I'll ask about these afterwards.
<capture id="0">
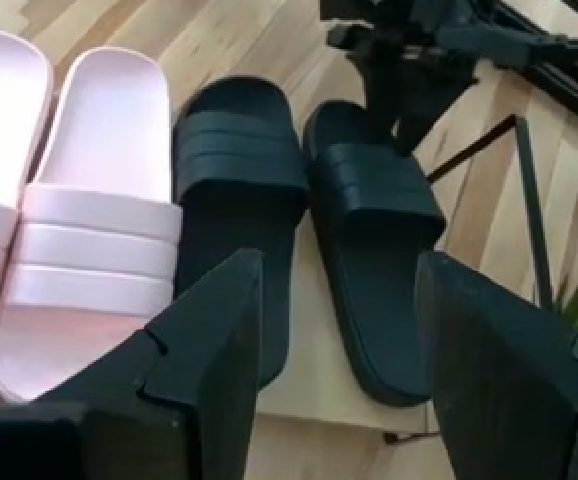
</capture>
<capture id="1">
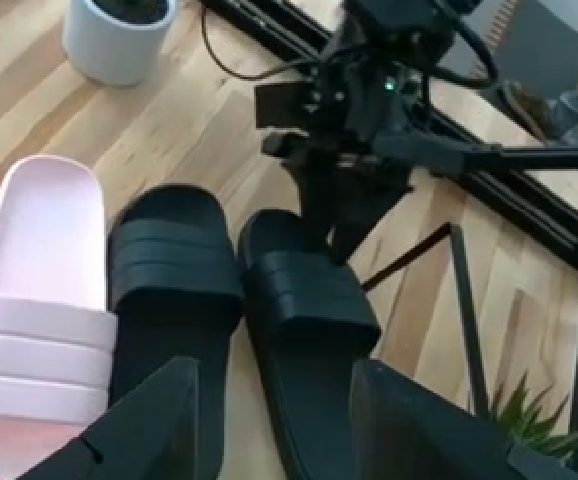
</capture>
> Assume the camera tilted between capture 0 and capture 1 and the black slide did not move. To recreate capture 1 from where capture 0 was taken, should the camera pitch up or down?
up
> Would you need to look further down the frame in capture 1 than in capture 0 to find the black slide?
yes
